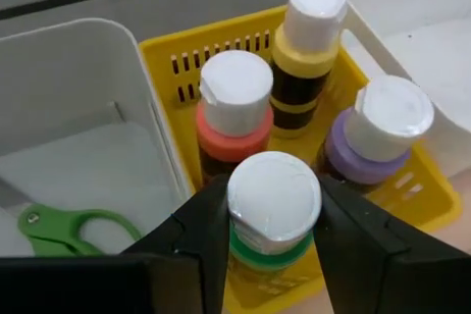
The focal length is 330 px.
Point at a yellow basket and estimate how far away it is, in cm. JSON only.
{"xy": [418, 197], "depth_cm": 16.2}
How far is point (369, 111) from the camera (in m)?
0.115
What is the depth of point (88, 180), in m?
0.201
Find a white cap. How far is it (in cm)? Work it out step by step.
Location: (273, 187)
Endpoints: (274, 151), (274, 253)
Apparent span = 253 - 151 = 102 px
Physical span ≈ 2.9 cm
Depth = focal length × physical span / apparent span = 330 × 2.9 / 102 = 9.4 cm
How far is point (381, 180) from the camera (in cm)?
14.2
